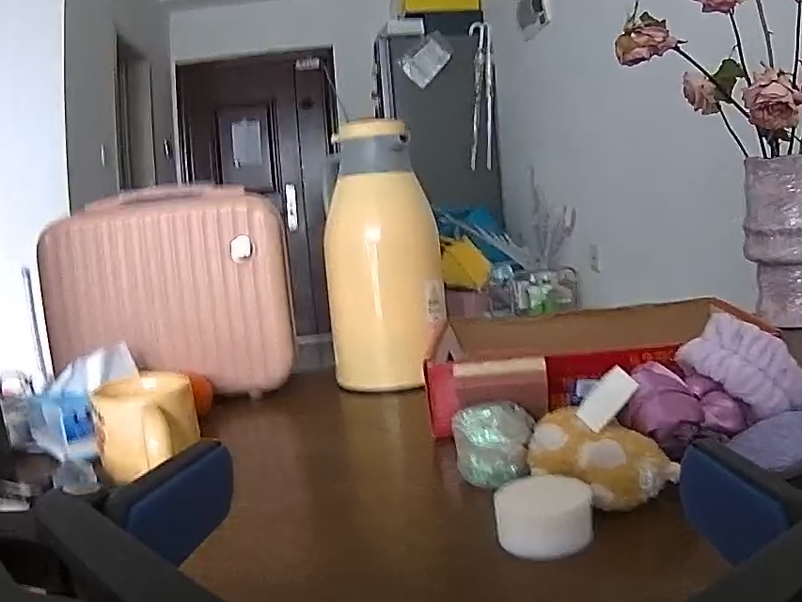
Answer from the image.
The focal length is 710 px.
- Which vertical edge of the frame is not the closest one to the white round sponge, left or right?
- Left.
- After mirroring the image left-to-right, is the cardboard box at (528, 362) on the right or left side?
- Left.
